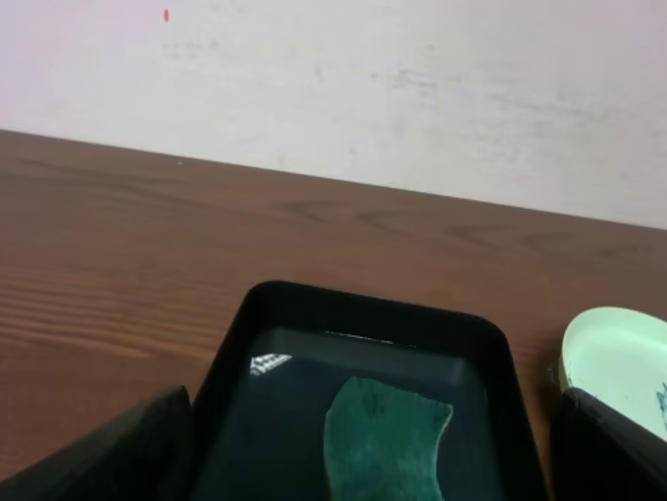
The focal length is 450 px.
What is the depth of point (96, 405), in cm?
26.5
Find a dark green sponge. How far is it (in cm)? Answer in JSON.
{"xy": [385, 423], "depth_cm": 25.7}
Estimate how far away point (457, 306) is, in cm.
41.2
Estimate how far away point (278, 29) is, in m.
0.51
